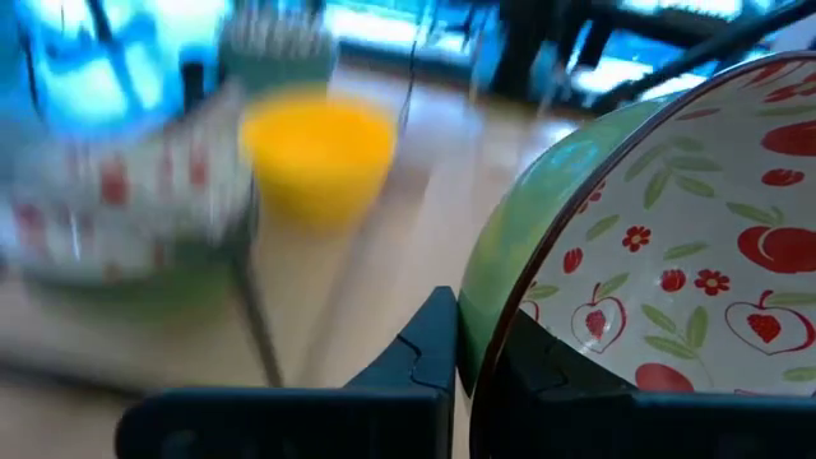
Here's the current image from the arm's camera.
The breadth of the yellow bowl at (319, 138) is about 0.116 meters.
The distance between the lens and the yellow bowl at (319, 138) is 0.364 meters.
